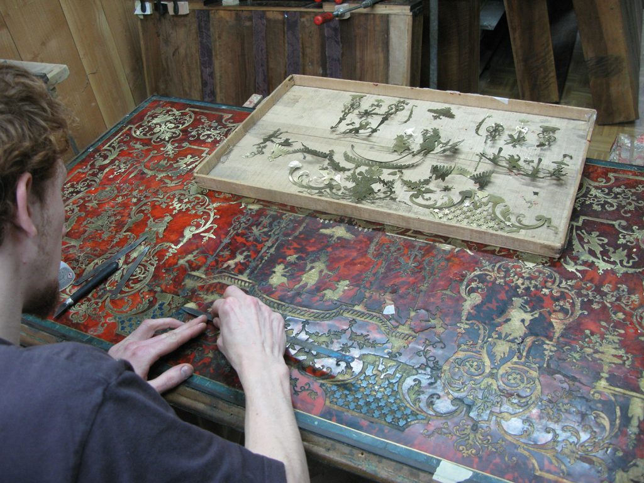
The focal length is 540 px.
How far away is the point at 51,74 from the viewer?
6.54 feet

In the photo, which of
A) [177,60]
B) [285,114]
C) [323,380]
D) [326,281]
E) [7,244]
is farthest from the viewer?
[177,60]

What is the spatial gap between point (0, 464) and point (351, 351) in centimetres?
74

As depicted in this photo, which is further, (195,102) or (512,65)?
(512,65)

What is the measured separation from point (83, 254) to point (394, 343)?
1.01 meters

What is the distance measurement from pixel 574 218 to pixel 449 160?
0.42 metres

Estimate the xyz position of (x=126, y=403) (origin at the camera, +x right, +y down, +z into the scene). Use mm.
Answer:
(-306, 254, 840)

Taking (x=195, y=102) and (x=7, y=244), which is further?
(x=195, y=102)

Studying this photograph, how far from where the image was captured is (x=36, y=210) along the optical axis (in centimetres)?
102

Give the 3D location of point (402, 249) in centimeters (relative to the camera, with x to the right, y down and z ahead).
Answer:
(23, 2, 153)

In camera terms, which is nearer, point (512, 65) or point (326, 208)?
point (326, 208)

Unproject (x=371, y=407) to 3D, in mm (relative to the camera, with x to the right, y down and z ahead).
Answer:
(108, 363, 1170)

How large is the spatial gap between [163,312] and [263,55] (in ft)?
6.69

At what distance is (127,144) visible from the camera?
214cm

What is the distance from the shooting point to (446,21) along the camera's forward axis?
2973mm

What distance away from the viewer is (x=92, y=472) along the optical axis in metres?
0.80

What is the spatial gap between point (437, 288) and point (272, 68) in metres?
2.11

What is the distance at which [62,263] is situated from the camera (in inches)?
63.5

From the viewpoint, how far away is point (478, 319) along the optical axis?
1.32m

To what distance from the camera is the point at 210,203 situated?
70.6 inches

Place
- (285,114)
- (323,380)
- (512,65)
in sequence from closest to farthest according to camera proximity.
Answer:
(323,380) < (285,114) < (512,65)

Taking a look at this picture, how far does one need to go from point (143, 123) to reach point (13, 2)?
2.99 ft

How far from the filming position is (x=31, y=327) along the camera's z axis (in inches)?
57.9
